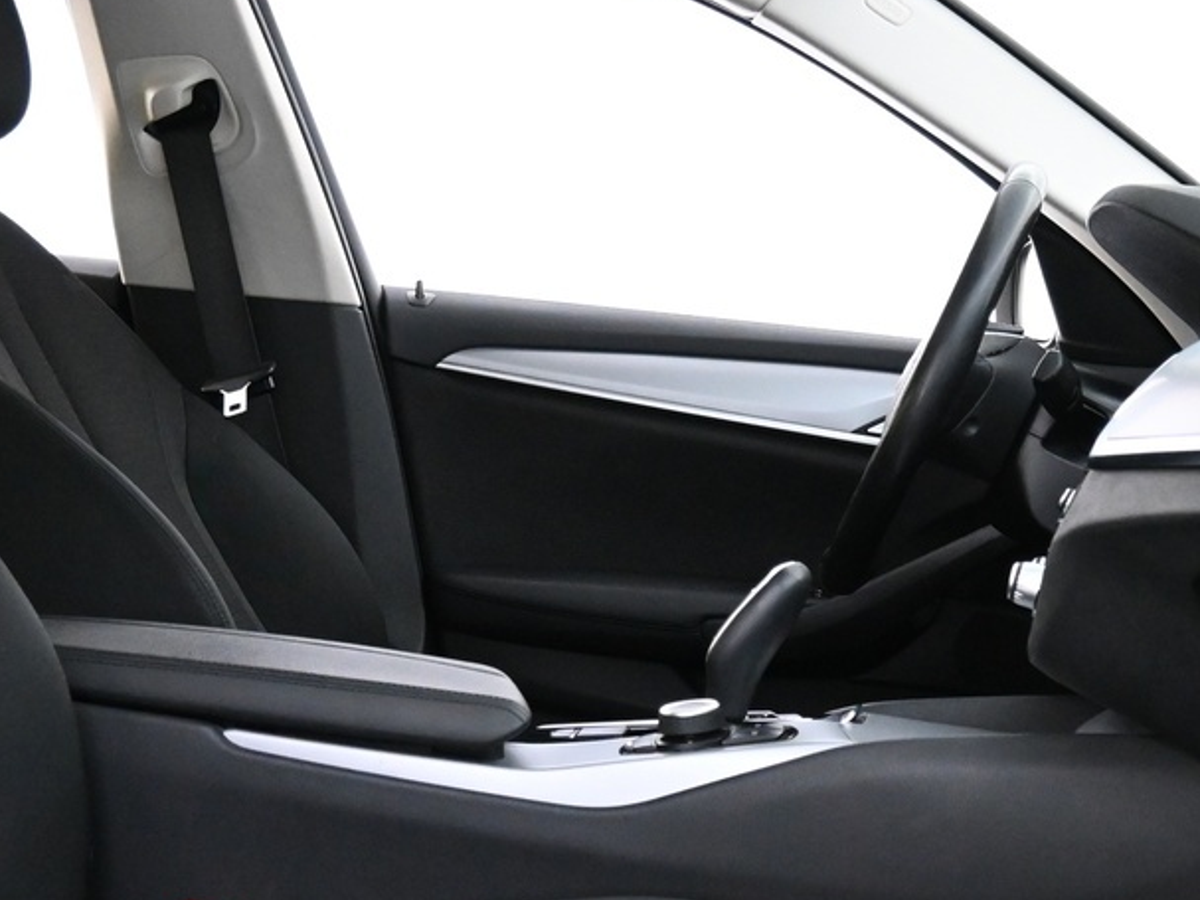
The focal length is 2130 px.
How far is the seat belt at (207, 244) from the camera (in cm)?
207.2
